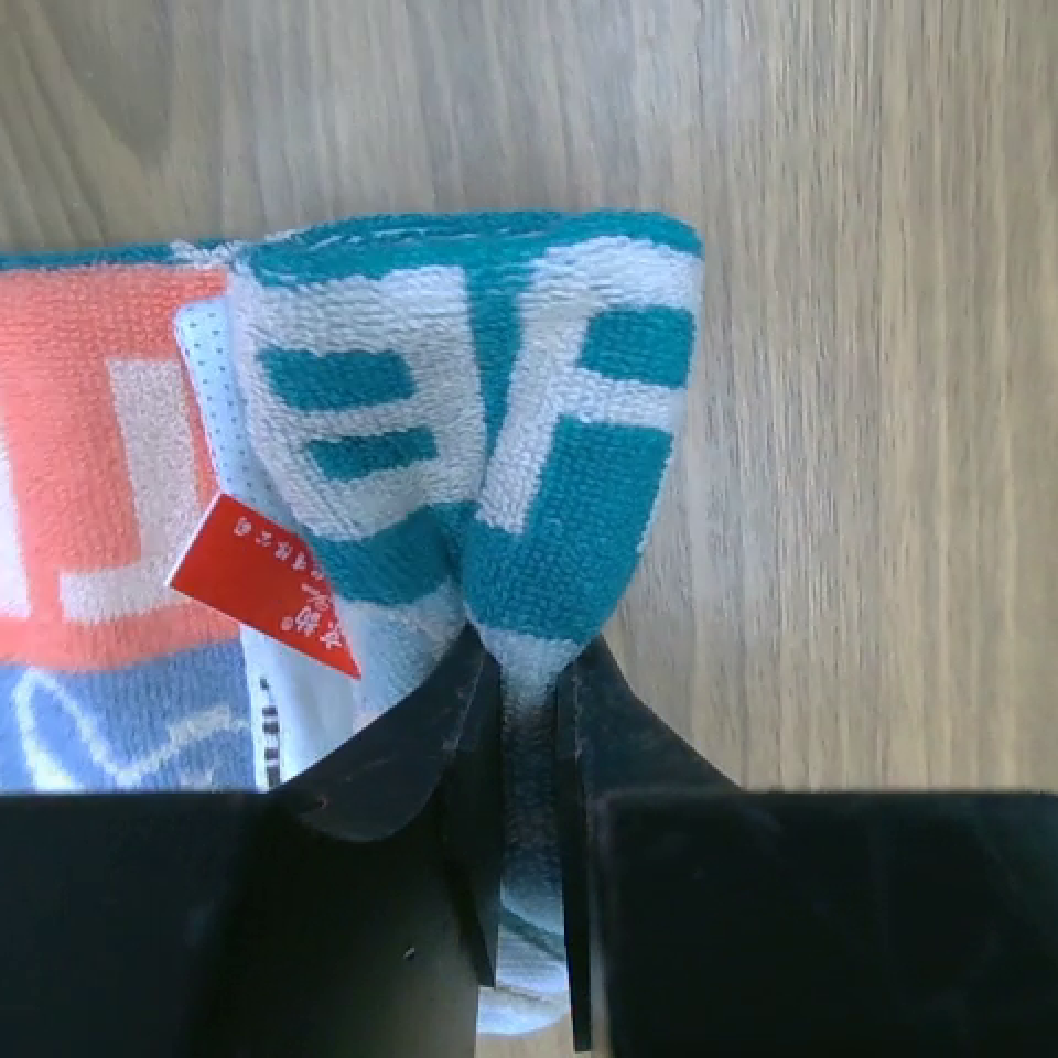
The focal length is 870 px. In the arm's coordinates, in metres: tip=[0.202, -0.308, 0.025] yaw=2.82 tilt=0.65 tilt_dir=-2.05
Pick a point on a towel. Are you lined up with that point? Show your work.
Towel: pixel (488, 397)
Going straight down, the gripper lands at: (530, 608)
Error right in the picture: about -0.008 m
Error up in the picture: about 0.043 m
Picture right, in the arm's axes = (cos(yaw), sin(yaw)) = (cos(2.82), sin(2.82)) = (-0.949, 0.316)
Picture up, in the arm's axes = (-sin(yaw), cos(yaw)) = (-0.316, -0.949)
Move = error right * picture right + error up * picture up = -0.008 * (-0.949, 0.316) + 0.043 * (-0.316, -0.949) = (-0.006, -0.043) m
Target = tip + move = (0.202, -0.308) + (-0.006, -0.043) = (0.196, -0.351) m
Length of the move = sqrt((-0.006)^2 + (-0.043)^2) = 0.043 m
Lined up (within 0.02 m)? 0.043 >= 0.02, so no
